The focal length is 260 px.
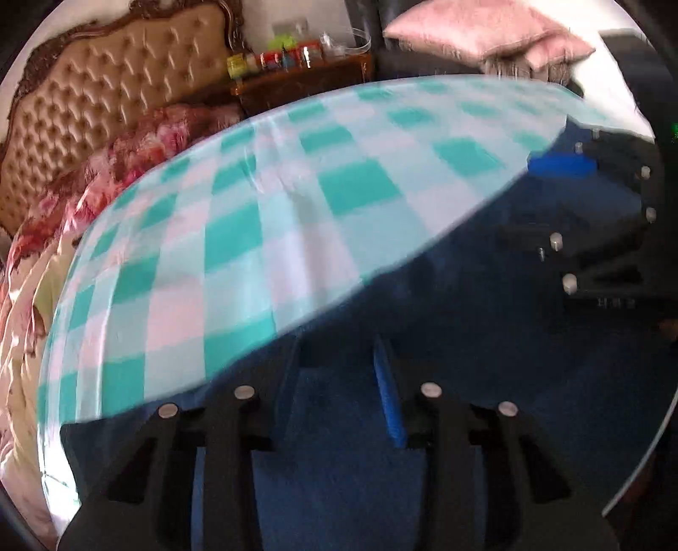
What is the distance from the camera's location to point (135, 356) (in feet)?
0.488

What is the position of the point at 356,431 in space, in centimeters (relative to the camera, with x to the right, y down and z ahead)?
(0.8, 6.6, 9.9)

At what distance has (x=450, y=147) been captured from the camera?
216mm

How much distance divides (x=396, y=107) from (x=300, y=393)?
35.0 cm

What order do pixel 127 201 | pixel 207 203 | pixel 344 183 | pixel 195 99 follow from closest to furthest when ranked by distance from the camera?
pixel 344 183
pixel 207 203
pixel 127 201
pixel 195 99

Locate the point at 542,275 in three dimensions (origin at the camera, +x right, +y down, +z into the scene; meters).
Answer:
(0.119, -0.002, 0.118)

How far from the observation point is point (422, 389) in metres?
0.075

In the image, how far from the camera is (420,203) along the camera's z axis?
179mm

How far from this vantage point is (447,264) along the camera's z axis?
13.2cm

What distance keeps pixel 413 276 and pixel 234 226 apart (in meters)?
0.153

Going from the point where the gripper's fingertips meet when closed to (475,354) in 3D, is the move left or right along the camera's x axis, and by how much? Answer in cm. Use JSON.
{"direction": "right", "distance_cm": 6.6}

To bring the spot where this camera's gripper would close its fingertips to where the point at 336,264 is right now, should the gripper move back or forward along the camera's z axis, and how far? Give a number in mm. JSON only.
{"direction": "forward", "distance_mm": 32}

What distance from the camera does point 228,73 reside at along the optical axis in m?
0.850

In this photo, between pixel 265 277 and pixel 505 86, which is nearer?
pixel 265 277

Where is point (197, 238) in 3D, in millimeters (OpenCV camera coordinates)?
(-128, -37, 211)

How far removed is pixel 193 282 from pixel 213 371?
0.077m

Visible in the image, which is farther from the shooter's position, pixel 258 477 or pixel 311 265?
pixel 311 265

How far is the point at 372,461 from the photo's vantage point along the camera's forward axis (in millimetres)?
91

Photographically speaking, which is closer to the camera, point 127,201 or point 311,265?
point 311,265

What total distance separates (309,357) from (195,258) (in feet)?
0.465

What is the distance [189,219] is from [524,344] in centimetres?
29.3

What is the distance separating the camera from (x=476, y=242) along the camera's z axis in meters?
0.137

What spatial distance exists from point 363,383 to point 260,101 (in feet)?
3.272

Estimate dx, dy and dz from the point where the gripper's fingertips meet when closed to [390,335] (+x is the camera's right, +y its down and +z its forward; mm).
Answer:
(25, -8, -11)

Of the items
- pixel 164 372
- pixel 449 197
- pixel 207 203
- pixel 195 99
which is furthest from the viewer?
pixel 195 99

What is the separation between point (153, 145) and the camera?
537mm

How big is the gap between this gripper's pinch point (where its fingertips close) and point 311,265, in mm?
58
